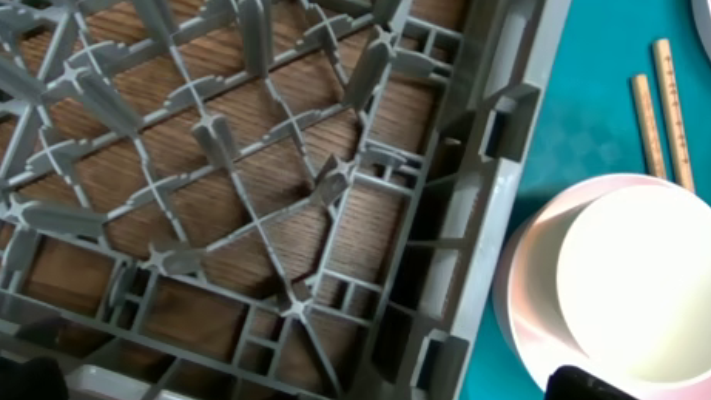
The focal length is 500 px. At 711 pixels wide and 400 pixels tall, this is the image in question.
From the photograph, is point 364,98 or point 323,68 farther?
point 323,68

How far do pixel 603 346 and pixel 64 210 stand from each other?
0.712ft

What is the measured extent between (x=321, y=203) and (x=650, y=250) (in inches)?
5.71

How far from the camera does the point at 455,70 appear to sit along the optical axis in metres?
0.268

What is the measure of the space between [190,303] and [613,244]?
19.7 cm

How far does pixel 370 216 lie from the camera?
0.274 metres

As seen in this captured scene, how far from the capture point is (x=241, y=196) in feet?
0.819

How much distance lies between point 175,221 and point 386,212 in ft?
0.364

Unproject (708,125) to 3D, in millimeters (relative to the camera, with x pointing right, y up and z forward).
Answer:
(204, 43, 312)

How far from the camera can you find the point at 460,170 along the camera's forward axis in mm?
223

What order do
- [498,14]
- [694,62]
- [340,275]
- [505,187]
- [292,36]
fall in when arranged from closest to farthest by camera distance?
[505,187], [498,14], [340,275], [292,36], [694,62]

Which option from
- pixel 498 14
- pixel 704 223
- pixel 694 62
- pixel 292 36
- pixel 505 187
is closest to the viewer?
pixel 505 187

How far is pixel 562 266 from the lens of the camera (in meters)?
0.198

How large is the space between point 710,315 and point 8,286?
0.309 m

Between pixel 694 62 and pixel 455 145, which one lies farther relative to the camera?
pixel 694 62

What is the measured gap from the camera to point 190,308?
256 millimetres

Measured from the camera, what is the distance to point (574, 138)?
29.7 centimetres

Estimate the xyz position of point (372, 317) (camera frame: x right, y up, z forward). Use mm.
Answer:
(8, -61, 261)

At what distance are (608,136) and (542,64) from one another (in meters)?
0.135

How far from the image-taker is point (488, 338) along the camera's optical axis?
10.96 inches

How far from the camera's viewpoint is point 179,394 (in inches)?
7.55

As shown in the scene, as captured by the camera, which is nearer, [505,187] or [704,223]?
[505,187]

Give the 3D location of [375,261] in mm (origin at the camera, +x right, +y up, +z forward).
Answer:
(10, -33, 271)
